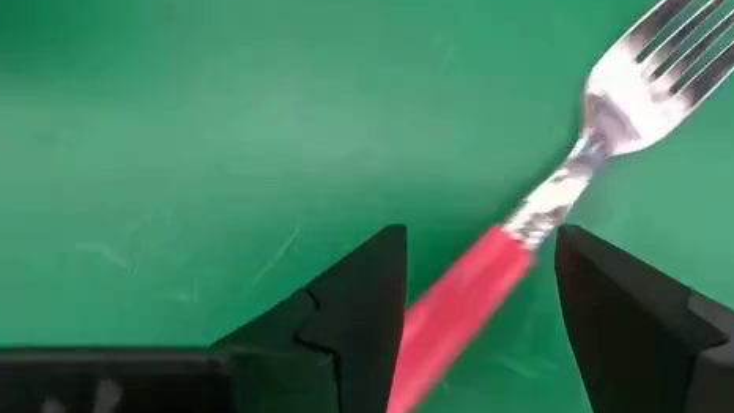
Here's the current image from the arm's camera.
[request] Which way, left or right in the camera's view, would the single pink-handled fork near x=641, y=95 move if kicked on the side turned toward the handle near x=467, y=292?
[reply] right
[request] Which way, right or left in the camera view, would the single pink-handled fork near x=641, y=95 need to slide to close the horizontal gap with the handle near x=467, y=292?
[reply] left
